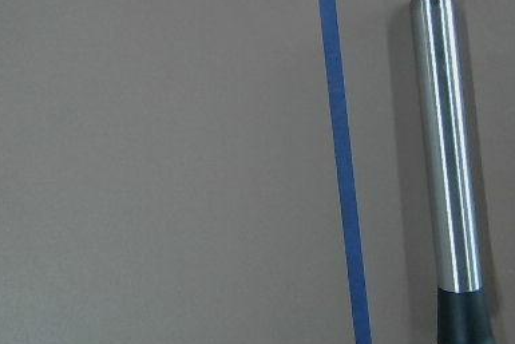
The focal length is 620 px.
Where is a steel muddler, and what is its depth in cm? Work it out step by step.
Position in the image: (452, 177)
Opposite edges: (429, 173), (474, 169)
Apparent size = sqrt((474 - 429)^2 + (173 - 169)^2) = 45 px
Actual size: about 2.6 cm
Depth = focal length * actual size / apparent size = 620 * 2.6 / 45 = 35.8 cm
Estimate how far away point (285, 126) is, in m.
0.37
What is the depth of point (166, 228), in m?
0.37
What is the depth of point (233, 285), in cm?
37.0
